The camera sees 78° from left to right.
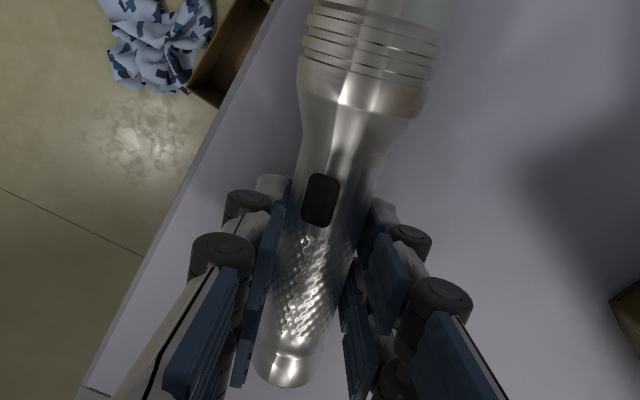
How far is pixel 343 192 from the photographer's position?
0.129m

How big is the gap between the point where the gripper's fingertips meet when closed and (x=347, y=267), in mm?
13

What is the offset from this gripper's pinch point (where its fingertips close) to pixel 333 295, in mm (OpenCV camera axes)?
(7, 13, 4)

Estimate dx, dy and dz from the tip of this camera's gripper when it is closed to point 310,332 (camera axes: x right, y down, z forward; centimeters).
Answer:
(-0.2, 2.8, 0.7)

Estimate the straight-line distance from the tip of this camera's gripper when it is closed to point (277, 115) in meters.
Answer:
0.064

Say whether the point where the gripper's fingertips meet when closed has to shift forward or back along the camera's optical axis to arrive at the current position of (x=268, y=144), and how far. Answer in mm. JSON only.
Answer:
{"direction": "forward", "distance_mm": 23}

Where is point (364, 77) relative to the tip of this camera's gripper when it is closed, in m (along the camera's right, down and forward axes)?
(0.014, -0.057, -0.039)

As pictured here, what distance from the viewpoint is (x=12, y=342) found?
1.105m

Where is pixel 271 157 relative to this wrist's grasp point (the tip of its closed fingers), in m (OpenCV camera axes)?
(-0.019, -0.042, 0.025)

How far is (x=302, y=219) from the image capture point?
133 mm

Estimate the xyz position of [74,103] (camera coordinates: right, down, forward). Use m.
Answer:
(-0.551, -0.216, 0.881)

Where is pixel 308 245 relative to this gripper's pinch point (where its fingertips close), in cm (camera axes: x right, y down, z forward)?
(-0.2, -0.7, -0.9)

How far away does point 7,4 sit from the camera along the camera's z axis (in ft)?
2.659

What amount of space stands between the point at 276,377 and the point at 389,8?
0.465ft

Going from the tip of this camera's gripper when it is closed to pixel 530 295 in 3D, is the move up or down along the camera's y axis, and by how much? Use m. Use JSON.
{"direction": "down", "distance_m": 0.025}

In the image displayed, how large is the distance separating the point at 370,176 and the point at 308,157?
2.2 cm

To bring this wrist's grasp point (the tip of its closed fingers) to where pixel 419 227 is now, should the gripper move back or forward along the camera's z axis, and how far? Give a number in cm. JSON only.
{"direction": "forward", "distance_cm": 3.7}

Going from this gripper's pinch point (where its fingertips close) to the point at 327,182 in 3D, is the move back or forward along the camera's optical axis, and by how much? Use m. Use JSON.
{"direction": "back", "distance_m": 0.022}

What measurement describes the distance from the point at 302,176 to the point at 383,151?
1.12 inches

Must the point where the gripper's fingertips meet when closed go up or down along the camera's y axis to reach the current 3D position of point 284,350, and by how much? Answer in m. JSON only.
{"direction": "down", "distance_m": 0.037}
